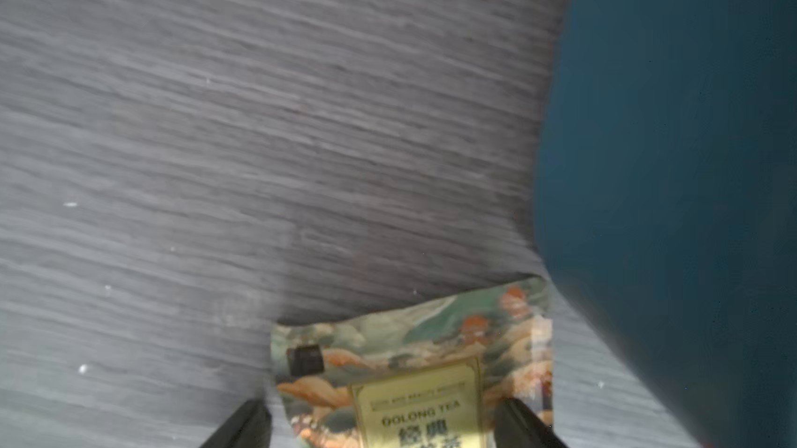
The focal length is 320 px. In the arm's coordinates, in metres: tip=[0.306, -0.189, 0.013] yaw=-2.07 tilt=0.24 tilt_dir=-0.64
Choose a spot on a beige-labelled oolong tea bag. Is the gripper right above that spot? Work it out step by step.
Beige-labelled oolong tea bag: at (424, 423)
Going straight down, the gripper lands at: (373, 420)
Gap right in the image ≈ 0.013 m
Gap up in the image ≈ 0.005 m
Image right, in the arm's axes = (cos(yaw), sin(yaw)) = (cos(-2.07), sin(-2.07)) = (-0.479, -0.878)
Image up, in the arm's axes = (-sin(yaw), cos(yaw)) = (0.878, -0.479)
Move = gap right × image right + gap up × image up = 0.013 × (-0.479, -0.878) + 0.005 × (0.878, -0.479) = (-0.002, -0.014) m
Target = tip + move = (0.306, -0.189) + (-0.002, -0.014) = (0.304, -0.203) m
Length of the move = √((-0.002)² + (-0.014)²) = 0.014 m
Lined up (within 0.02 m)? 0.014 < 0.02, so yes
